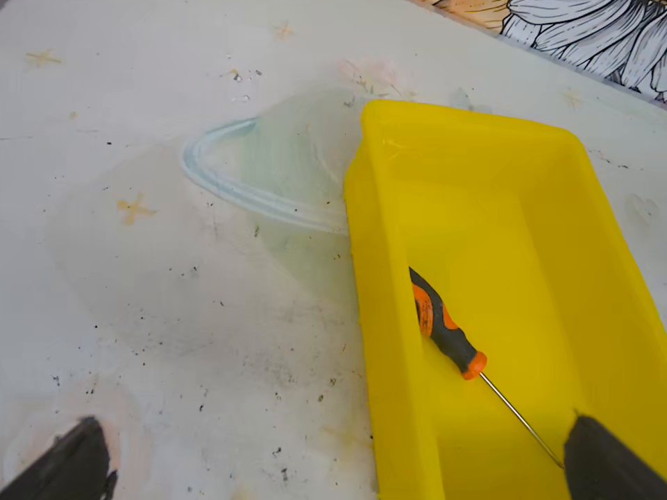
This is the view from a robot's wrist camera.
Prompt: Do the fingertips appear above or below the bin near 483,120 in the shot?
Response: In the shot, the fingertips are below the bin near 483,120.

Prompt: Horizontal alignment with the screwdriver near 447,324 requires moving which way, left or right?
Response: For the screwdriver near 447,324, it's right.

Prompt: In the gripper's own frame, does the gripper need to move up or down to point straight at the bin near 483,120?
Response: Shift down.

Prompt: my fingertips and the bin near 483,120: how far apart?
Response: I estimate 0.289 m.

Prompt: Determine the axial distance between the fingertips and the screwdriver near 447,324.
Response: Approx. 0.169 m.

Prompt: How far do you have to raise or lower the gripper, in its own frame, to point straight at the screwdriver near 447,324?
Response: It's 0.123 m down.

